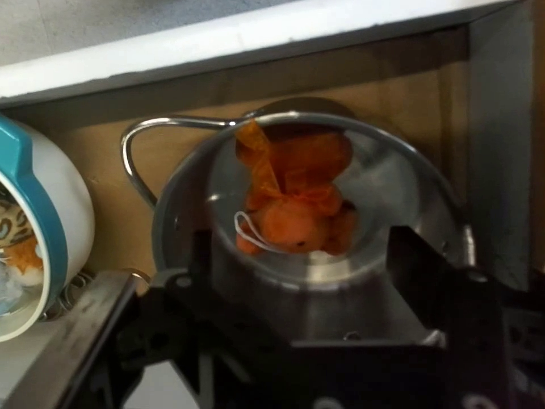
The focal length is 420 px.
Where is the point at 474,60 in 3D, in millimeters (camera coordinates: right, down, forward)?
(80, -58, 174)

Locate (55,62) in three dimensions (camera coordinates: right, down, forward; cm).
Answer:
(-8.1, -5.3, 14.9)

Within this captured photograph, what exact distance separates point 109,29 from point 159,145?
1.897ft

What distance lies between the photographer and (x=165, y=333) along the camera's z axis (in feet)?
0.328

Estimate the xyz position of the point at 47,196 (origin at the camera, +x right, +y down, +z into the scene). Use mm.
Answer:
(-116, -4, 206)

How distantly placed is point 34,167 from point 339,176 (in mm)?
156

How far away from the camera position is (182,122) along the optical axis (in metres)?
0.214

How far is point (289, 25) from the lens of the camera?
0.430 ft

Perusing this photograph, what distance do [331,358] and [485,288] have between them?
1.83 inches

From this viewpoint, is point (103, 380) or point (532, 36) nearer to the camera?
point (103, 380)

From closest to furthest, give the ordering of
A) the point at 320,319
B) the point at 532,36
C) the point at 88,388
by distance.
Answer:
the point at 88,388 < the point at 532,36 < the point at 320,319

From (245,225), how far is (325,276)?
0.173 feet

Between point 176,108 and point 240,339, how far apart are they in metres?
0.167

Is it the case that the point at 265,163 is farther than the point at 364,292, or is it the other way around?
the point at 364,292

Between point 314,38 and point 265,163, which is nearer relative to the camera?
point 314,38

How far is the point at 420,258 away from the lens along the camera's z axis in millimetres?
139

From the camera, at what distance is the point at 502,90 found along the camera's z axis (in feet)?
0.474

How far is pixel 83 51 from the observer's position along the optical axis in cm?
14.7

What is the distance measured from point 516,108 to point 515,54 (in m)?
0.016

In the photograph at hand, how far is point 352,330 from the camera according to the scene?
208 mm

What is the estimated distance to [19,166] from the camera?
7.49 inches

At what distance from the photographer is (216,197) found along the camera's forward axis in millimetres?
220

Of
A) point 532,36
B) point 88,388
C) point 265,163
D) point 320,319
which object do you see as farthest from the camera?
point 320,319
